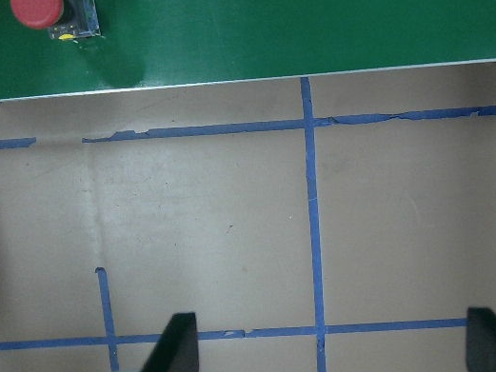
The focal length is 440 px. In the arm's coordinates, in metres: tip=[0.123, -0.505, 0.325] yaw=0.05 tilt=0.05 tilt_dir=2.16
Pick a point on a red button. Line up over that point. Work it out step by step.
Red button: at (37, 2)
Spot straight below the gripper: (315, 190)
Offset right in the picture ≈ -0.212 m
Offset up in the picture ≈ 0.171 m
Picture right, in the arm's axes = (cos(yaw), sin(yaw)) = (cos(0.05), sin(0.05)) = (0.999, 0.050)
Picture up, in the arm's axes = (-sin(yaw), cos(yaw)) = (-0.050, 0.999)
Move = offset right × picture right + offset up × picture up = -0.212 × (0.999, 0.050) + 0.171 × (-0.050, 0.999) = (-0.220, 0.160) m
Target = tip + move = (0.123, -0.505) + (-0.220, 0.160) = (-0.097, -0.345) m
Distance to move = √((-0.220)² + 0.160²) = 0.272 m
Lined up before moving (within 0.02 m)? 0.272 ≥ 0.02, so no
